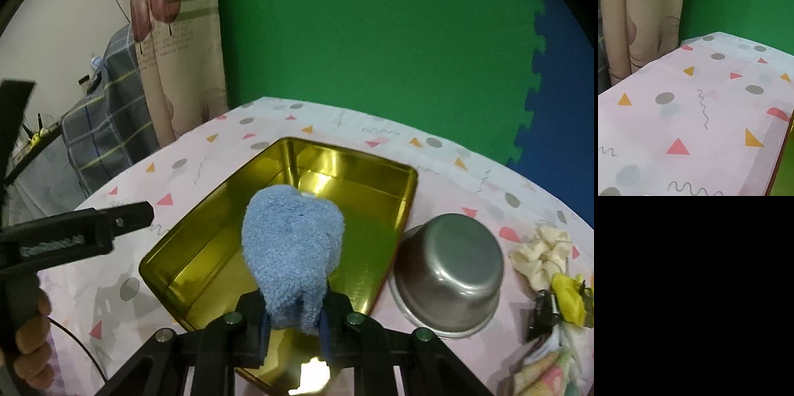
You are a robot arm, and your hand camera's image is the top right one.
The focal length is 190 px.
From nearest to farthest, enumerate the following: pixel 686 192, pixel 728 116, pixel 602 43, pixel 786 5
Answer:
pixel 686 192 < pixel 728 116 < pixel 786 5 < pixel 602 43

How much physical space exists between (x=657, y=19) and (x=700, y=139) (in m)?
0.36

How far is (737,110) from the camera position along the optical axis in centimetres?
29.0

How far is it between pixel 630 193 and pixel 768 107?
0.24m

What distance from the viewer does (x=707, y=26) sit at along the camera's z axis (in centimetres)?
60.4

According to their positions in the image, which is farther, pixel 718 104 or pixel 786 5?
pixel 786 5

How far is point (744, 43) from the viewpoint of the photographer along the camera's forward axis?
19.63 inches

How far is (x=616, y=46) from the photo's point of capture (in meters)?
0.45

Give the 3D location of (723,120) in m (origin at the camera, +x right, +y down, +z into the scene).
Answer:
(0.039, 0.032, 0.273)

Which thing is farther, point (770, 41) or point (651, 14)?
point (770, 41)

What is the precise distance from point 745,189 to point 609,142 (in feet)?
0.62

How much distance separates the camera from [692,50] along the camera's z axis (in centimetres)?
45.9

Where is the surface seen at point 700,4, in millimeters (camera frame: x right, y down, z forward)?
(3, -305, 583)

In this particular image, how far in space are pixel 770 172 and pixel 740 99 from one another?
136mm

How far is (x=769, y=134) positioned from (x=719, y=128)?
0.07 metres

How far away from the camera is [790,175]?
19.9 cm

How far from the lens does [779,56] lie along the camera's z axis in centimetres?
45.2

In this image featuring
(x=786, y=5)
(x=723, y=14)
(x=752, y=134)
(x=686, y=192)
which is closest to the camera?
(x=686, y=192)

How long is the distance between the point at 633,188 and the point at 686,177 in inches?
2.48

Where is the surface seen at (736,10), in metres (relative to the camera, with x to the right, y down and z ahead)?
(0.104, -0.261, 0.517)

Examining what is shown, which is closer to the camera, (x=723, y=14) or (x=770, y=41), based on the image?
(x=770, y=41)

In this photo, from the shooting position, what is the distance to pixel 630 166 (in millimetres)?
218

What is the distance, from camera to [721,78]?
362 millimetres
